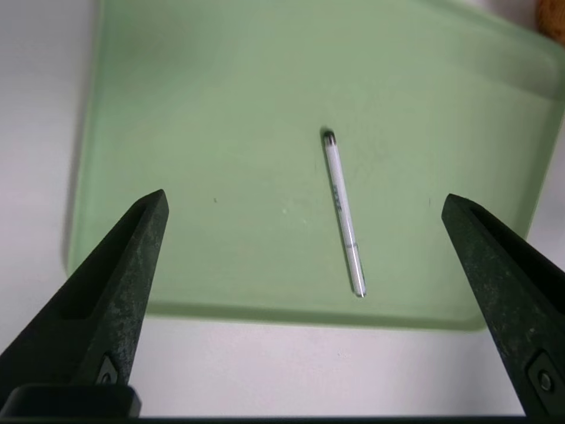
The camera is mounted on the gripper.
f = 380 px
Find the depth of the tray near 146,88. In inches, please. 9.6 inches
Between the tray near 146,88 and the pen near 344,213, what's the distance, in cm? 17.0 centimetres
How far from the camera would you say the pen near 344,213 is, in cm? 30.4 centimetres
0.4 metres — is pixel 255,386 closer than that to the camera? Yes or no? yes
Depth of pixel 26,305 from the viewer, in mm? 247 millimetres
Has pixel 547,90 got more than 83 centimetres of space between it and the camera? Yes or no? no
